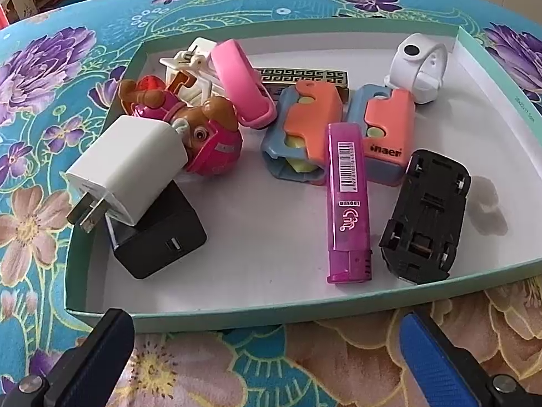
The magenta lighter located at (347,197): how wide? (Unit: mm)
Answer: 20 mm
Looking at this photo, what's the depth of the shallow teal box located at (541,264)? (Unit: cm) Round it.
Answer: 13 cm
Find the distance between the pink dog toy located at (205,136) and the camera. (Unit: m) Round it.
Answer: 0.17 m
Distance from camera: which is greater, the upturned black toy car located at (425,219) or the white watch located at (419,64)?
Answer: The white watch
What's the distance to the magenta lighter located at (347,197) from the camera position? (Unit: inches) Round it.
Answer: 6 in
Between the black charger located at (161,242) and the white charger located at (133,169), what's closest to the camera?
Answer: The white charger
